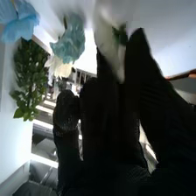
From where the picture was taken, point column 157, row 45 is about 127 mm away.
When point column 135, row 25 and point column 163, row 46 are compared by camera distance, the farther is point column 163, row 46.
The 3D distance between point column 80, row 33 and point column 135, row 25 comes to 65 mm.
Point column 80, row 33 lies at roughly 124 mm from the camera.
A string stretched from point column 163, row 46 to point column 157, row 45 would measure 8 mm.
